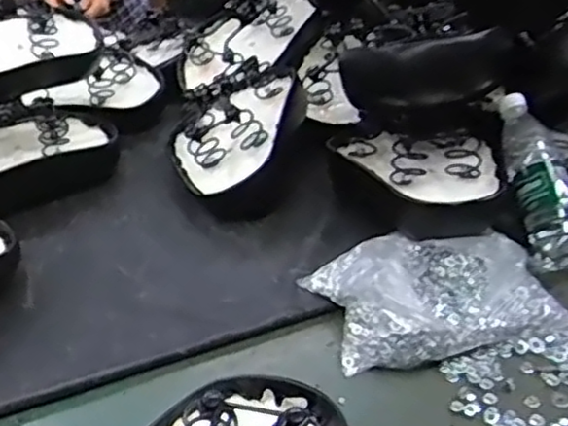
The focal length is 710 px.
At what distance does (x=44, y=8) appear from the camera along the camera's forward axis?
1057mm

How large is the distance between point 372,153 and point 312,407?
0.44 m

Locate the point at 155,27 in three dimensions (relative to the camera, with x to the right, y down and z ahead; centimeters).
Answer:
(-25.5, -36.7, 139.6)

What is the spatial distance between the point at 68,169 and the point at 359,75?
0.44 meters

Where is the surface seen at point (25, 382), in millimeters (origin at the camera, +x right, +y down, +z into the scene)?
(-263, 173, 710)

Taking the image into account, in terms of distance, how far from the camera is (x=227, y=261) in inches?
34.02

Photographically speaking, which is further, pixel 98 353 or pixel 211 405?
pixel 98 353

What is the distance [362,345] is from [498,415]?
14.3cm

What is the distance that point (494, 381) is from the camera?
70.2 cm

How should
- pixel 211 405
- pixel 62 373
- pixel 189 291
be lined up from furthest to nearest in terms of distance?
pixel 189 291 → pixel 62 373 → pixel 211 405

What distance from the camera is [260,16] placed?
1190mm

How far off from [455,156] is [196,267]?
34.1 cm

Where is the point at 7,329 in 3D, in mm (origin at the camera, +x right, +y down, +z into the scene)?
(-309, 130, 778)

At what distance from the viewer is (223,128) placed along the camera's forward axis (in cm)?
95.4

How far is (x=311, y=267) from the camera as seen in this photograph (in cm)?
84.0

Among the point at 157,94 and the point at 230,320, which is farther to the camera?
the point at 157,94

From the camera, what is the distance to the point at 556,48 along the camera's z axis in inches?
35.45

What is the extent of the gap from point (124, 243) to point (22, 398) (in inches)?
10.71

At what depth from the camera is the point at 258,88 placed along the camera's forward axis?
3.433ft

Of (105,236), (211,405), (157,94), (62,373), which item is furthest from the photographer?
(157,94)

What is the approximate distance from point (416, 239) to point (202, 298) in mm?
255

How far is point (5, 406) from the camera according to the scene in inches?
27.12

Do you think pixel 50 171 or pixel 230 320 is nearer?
pixel 230 320
